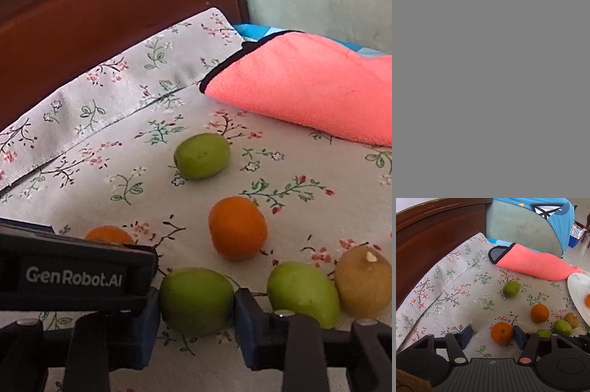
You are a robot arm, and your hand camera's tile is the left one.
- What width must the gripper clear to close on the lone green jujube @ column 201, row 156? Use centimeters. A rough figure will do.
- A gripper closing on the lone green jujube @ column 201, row 156 needs an opening of about 4 centimeters.
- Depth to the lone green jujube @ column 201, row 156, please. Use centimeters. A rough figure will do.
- The distance between the lens and the lone green jujube @ column 201, row 156 is 23 centimeters.
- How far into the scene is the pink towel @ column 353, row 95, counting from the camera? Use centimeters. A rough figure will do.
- The camera is separated from the pink towel @ column 353, row 95 by 24 centimeters.
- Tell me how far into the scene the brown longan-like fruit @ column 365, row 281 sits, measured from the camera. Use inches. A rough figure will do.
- Relative to the camera, the brown longan-like fruit @ column 365, row 281 sits at a depth of 6 inches.
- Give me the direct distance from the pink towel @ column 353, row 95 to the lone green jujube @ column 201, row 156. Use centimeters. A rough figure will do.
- A straight line from the pink towel @ column 353, row 95 to the lone green jujube @ column 201, row 156 would be 12 centimeters long.
